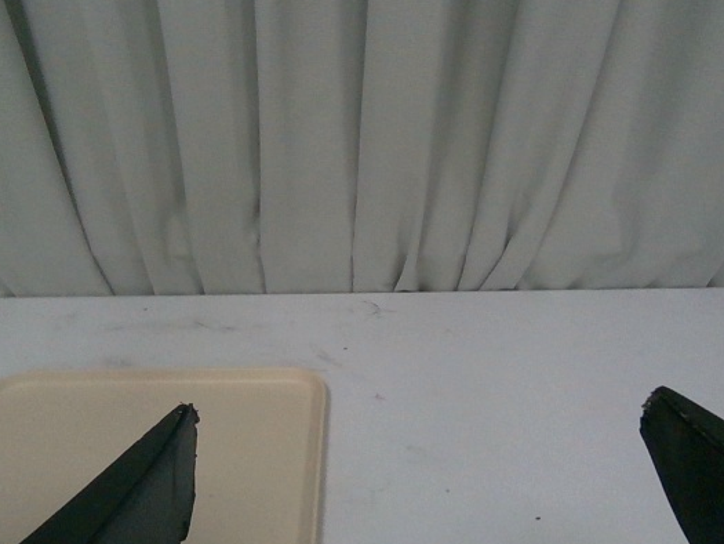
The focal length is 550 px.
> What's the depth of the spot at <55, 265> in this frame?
It's 23.5 inches away.
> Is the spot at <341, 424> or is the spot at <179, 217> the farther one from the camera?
The spot at <179, 217> is more distant.
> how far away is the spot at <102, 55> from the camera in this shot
17.7 inches or so.
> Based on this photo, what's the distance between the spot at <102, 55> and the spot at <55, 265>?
It's about 10.1 inches.
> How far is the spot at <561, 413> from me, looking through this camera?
It's about 18.3 inches away.
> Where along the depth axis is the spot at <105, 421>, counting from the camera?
The spot at <105, 421> sits about 17.7 inches away.
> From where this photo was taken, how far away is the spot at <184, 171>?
Estimated at 20.3 inches.
